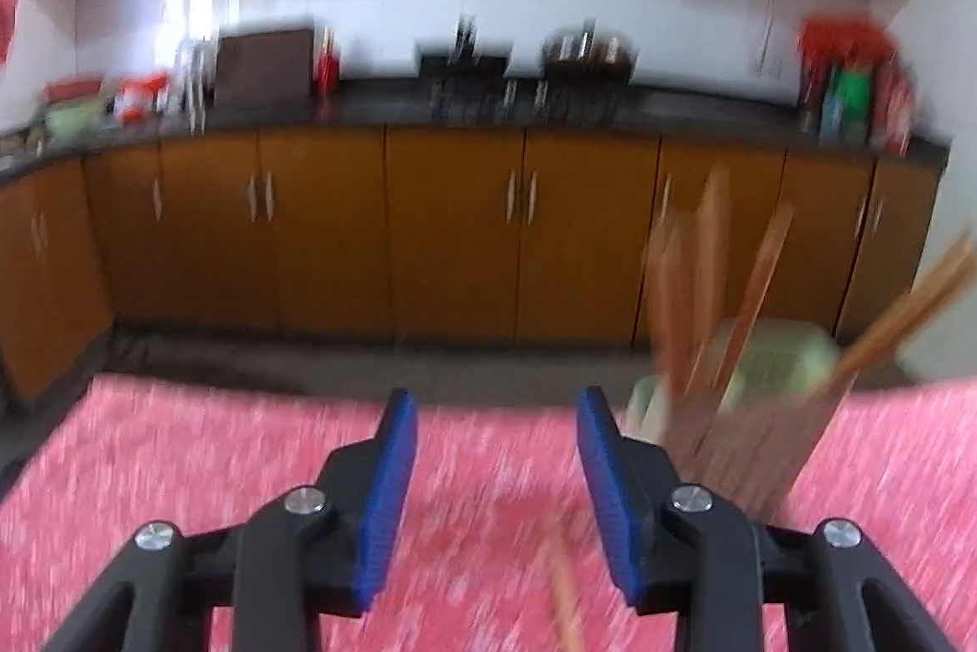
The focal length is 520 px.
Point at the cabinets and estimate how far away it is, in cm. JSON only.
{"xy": [451, 243], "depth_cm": 148.2}
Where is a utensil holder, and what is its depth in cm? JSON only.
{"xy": [731, 431], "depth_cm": 25.8}
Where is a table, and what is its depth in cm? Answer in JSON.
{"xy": [166, 486], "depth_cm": 33.5}
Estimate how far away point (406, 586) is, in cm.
29.2
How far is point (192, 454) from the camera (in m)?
0.374
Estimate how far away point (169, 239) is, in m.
1.465
